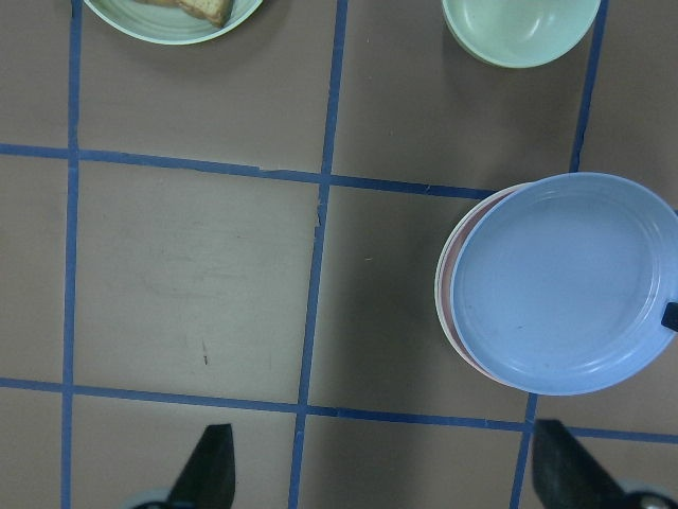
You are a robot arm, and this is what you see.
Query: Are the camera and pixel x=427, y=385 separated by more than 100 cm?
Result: No
